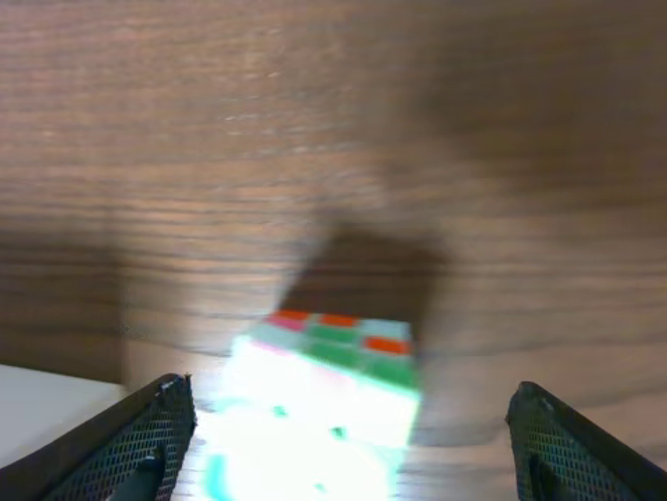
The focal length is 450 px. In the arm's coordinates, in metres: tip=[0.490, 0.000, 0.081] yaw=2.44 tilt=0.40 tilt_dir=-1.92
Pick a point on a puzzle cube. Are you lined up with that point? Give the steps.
Puzzle cube: at (318, 397)
Going straight down, the gripper lands at: (367, 356)
Gap right in the image ≈ -0.013 m
Gap up in the image ≈ -0.010 m
Image right, in the arm's axes = (cos(yaw), sin(yaw)) = (cos(2.44), sin(2.44)) = (-0.764, 0.645)
Image up, in the arm's axes = (-sin(yaw), cos(yaw)) = (-0.645, -0.764)
Move = gap right × image right + gap up × image up = -0.013 × (-0.764, 0.645) + (-0.010) × (-0.645, -0.764) = (0.016, -0.001) m
Goal = tip + move = (0.490, 0.000) + (0.016, -0.001) = (0.506, -0.001) m
Distance to move = √(0.016² + (-0.001)²) = 0.016 m
Lined up (within 0.02 m)? 0.016 < 0.02, so yes
